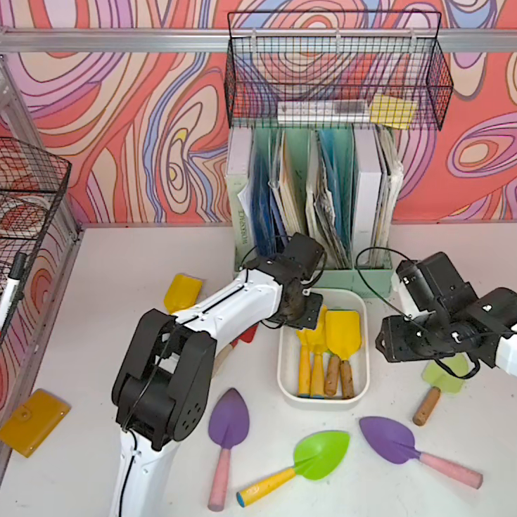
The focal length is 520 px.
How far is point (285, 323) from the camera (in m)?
0.91
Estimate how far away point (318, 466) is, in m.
0.87
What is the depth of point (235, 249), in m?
1.07
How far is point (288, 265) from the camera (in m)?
0.81
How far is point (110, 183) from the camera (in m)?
1.17
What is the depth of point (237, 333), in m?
0.66
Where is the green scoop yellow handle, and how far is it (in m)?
(316, 456), 0.878 m
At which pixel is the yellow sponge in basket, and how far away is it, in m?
(387, 110), 0.927 m
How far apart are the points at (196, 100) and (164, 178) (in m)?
0.22
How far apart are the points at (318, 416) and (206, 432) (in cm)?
20.0
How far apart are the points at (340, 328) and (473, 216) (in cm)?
49.6
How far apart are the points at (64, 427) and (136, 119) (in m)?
0.61
